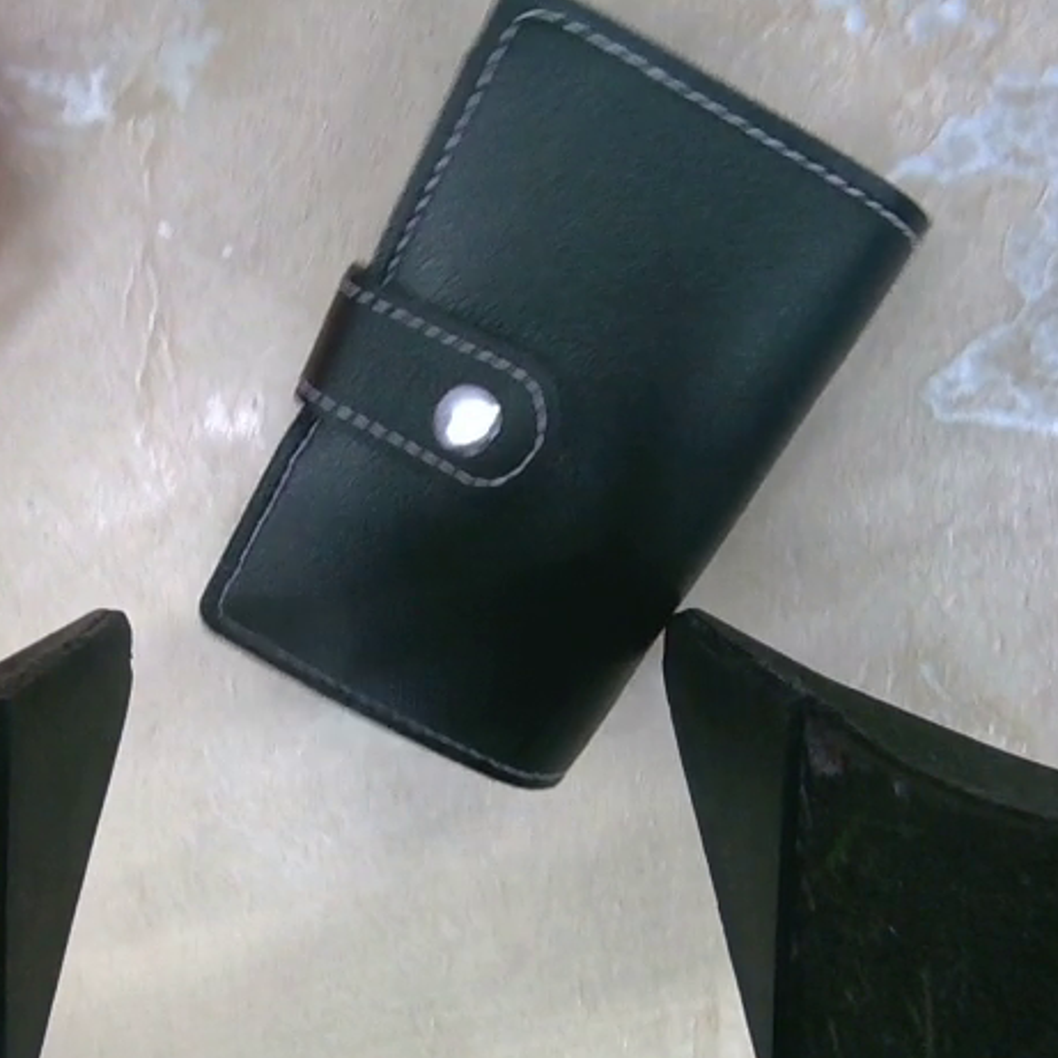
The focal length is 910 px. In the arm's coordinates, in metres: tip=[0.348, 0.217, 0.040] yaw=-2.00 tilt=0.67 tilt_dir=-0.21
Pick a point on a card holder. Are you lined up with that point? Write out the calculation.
Card holder: at (625, 276)
Going straight down, the gripper lands at: (396, 630)
Gap right in the image ~ 0.034 m
Gap up in the image ~ 0.056 m
Image right, in the arm's axes = (cos(yaw), sin(yaw)) = (cos(-2.00), sin(-2.00)) = (-0.416, -0.909)
Image up, in the arm's axes = (-sin(yaw), cos(yaw)) = (0.909, -0.416)
Move = gap right * image right + gap up * image up = 0.034 * (-0.416, -0.909) + 0.056 * (0.909, -0.416) = (0.037, -0.054) m
New position = tip + move = (0.348, 0.217) + (0.037, -0.054) = (0.385, 0.163) m
Distance to move = sqrt(0.037**2 + (-0.054)**2) = 0.065 m
Lined up (within 0.02 m)? 0.065 >= 0.02, so no
